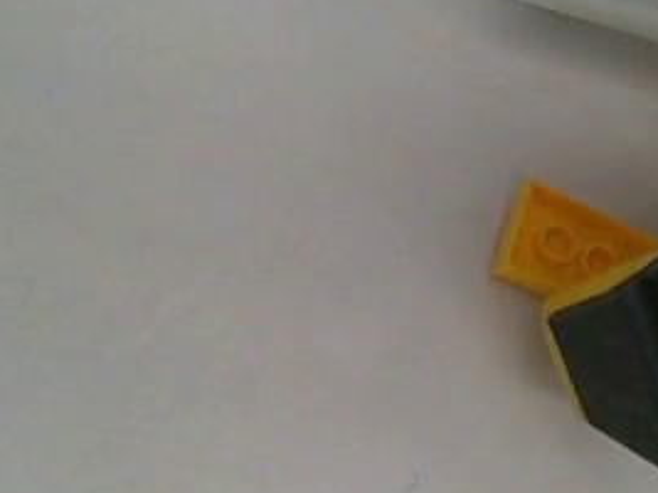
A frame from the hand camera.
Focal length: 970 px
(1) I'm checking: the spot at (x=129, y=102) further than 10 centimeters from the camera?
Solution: Yes.
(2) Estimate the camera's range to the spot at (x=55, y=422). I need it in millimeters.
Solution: 260 millimeters.
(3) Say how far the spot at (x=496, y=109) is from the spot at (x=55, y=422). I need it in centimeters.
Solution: 16.8 centimeters.
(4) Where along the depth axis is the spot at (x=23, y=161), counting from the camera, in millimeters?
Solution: 279 millimeters.
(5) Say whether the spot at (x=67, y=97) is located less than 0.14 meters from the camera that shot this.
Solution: No.
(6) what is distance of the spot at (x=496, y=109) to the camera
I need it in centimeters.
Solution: 32.2 centimeters.
